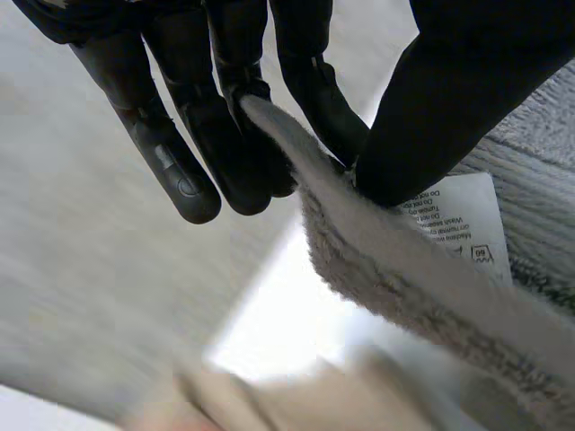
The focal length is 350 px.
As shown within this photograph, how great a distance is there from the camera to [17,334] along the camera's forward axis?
45.5 cm

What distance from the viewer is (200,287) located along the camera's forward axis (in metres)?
0.525

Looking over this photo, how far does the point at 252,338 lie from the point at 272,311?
46mm

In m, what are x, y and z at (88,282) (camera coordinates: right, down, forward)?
(-0.270, 0.087, 0.474)

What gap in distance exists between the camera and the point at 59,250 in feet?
1.498

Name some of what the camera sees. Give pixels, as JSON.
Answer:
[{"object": "white care label", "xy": [454, 225]}]

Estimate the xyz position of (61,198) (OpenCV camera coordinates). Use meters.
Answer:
(-0.291, -0.025, 0.449)

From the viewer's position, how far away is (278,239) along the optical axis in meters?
0.552

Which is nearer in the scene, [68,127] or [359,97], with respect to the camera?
[68,127]

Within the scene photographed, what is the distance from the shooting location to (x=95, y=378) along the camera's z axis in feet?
1.622

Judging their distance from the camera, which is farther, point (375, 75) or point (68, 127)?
point (375, 75)

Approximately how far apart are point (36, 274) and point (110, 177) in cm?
15.6

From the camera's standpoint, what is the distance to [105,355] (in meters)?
0.494

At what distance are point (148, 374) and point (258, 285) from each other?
0.208m

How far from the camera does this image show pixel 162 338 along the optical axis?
516 millimetres

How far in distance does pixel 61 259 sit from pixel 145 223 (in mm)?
114

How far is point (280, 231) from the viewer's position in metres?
0.551
